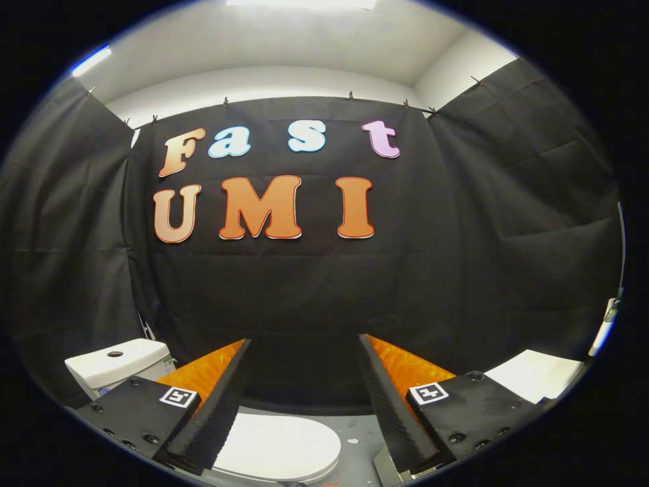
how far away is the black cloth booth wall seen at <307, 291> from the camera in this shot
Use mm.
About 972 millimetres
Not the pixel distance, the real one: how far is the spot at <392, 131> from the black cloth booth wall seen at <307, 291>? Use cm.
About 112 centimetres
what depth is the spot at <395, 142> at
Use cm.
About 106 centimetres
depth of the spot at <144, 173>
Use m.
About 0.96 metres
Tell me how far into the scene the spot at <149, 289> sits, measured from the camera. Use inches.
About 38 inches
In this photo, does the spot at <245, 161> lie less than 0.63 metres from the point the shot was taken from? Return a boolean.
False
